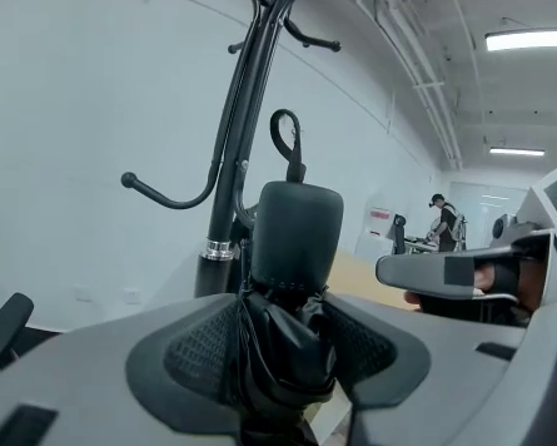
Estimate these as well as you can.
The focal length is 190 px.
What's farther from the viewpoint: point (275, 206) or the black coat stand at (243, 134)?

black coat stand at (243, 134)

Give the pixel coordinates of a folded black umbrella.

(298, 236)

